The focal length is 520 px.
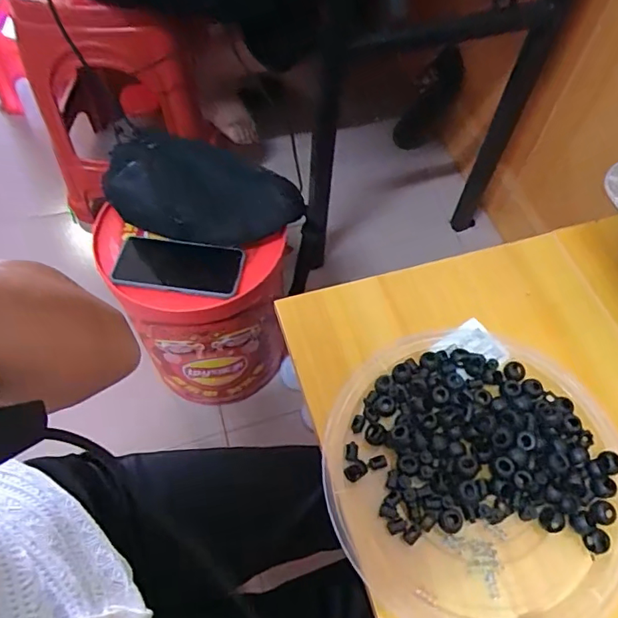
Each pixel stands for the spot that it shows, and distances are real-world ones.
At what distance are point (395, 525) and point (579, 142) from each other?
90.3cm

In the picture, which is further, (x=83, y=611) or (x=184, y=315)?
(x=184, y=315)

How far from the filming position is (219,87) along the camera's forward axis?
1145mm

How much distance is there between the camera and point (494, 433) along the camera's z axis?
40.7 centimetres

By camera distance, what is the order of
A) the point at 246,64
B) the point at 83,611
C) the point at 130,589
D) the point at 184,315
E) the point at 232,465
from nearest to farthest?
the point at 83,611 → the point at 130,589 → the point at 232,465 → the point at 184,315 → the point at 246,64

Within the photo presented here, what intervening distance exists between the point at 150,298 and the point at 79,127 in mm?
724

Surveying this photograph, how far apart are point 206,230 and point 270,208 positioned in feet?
0.301

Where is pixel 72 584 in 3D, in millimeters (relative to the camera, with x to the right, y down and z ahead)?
(-170, 199, 377)

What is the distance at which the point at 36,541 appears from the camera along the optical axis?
382 mm

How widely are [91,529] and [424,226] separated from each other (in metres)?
0.995

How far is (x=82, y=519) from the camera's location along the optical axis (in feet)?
1.419

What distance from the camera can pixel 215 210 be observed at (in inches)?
27.44

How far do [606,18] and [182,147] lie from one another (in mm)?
668

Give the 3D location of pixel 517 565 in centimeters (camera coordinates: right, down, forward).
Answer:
(15.5, 19.0, 38.7)

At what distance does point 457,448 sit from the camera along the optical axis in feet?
1.365

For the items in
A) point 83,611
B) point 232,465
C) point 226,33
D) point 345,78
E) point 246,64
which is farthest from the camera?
point 345,78

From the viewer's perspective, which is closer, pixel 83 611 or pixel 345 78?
pixel 83 611

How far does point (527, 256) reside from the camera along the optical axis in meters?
0.551

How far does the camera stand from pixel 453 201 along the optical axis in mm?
1185

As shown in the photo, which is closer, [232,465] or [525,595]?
[525,595]

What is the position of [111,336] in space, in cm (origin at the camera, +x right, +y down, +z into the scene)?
(-11.1, 1.6, 29.5)

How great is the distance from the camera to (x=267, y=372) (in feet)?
3.056

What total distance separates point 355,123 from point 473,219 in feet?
1.305
